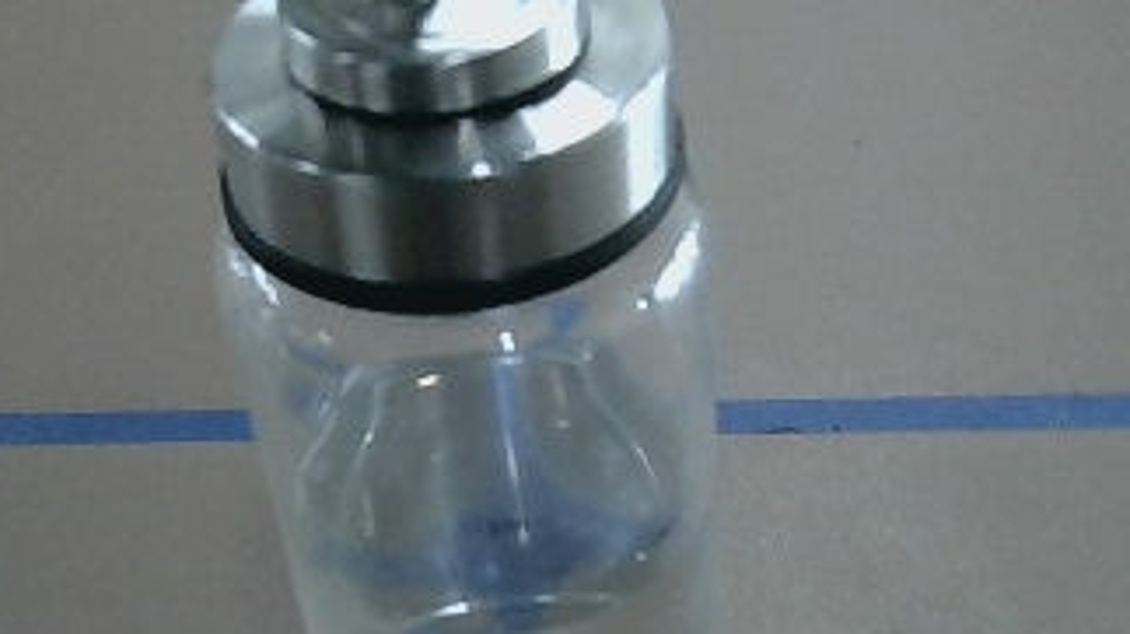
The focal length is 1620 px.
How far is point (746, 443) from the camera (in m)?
0.357
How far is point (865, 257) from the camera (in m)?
0.398
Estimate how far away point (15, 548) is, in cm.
35.3
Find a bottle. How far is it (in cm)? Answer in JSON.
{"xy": [463, 257], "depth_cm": 16.6}
